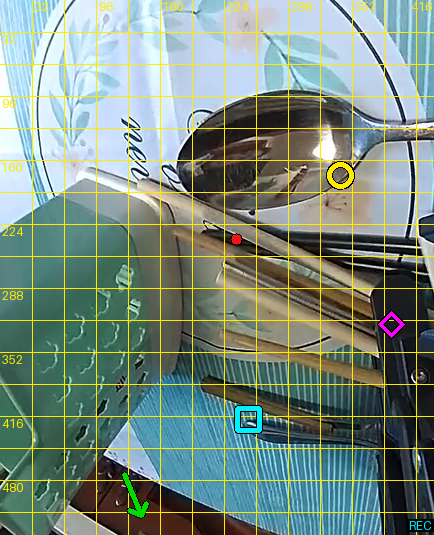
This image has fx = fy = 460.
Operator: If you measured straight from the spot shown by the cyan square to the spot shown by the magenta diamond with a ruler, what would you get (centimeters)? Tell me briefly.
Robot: approx 15.7cm
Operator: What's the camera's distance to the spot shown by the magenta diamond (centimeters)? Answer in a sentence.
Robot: That's 13.8cm.
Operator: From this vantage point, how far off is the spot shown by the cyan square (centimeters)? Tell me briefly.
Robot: 27.1cm from the camera.
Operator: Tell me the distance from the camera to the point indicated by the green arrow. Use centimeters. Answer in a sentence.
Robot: I'd estimate 49.1cm.
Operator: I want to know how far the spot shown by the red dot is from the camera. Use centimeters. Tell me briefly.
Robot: About 19.2cm.
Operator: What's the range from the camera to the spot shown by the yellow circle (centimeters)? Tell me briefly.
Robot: Maybe 14.4cm.
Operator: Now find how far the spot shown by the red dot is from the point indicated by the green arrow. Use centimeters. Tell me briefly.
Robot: ~44.3cm
